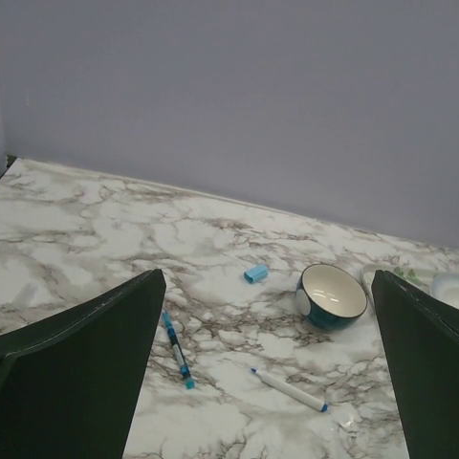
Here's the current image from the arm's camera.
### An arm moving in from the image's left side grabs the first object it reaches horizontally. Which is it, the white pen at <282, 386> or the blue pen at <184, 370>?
the blue pen

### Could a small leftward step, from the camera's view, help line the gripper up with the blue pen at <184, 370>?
yes

